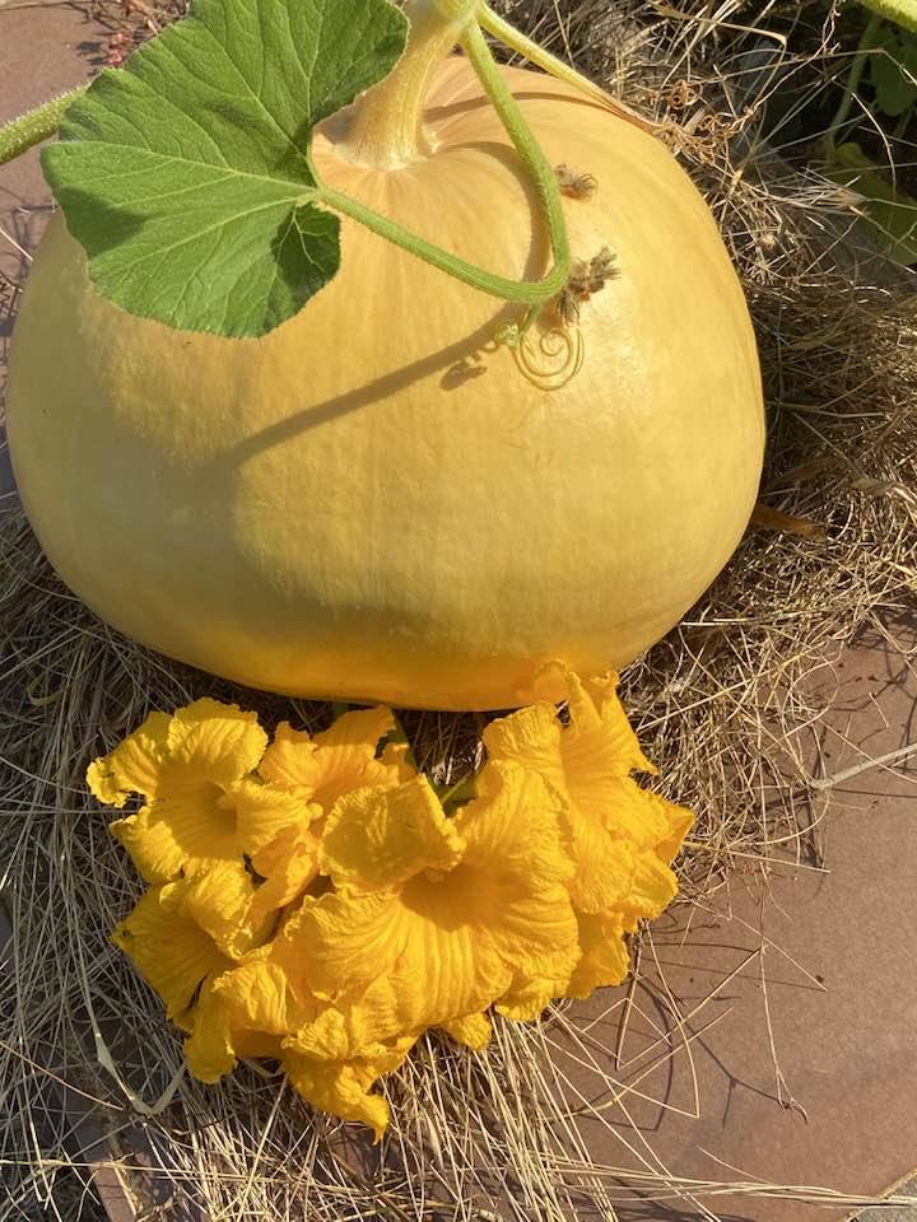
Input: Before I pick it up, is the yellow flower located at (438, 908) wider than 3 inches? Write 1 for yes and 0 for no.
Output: 1
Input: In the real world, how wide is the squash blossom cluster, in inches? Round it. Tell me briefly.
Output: About 12 inches.
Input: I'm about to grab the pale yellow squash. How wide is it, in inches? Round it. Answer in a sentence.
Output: I'd estimate 15 inches.
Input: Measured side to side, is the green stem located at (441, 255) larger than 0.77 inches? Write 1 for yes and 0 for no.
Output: 0
